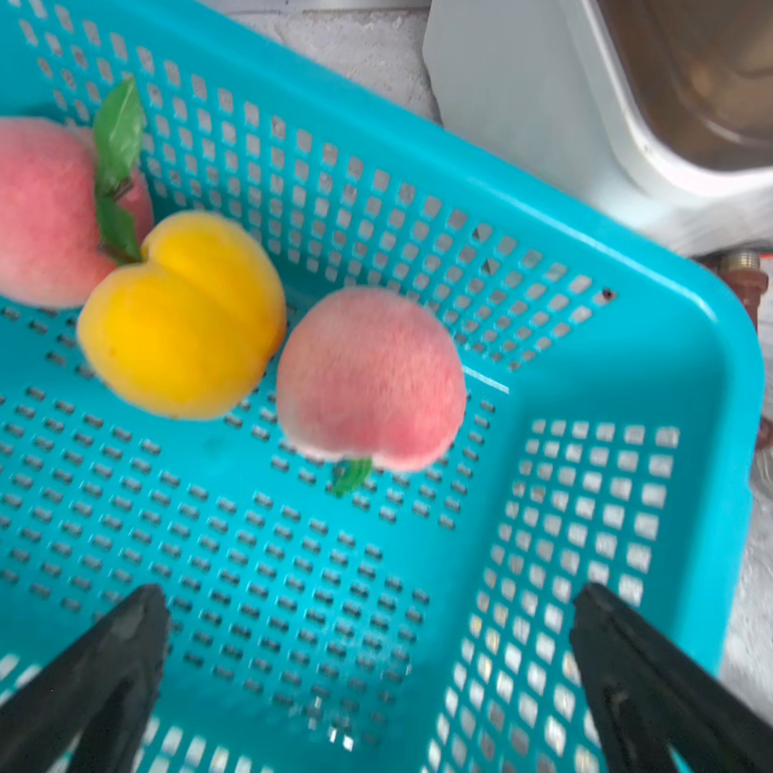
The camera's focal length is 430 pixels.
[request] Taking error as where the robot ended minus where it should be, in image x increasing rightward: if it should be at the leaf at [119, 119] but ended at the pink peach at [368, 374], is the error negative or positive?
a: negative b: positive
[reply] b
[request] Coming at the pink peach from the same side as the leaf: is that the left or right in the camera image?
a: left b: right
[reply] a
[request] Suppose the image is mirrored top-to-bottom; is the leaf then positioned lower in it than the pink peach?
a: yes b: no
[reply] a
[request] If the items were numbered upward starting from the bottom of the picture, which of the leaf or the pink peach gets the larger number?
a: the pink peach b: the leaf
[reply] b
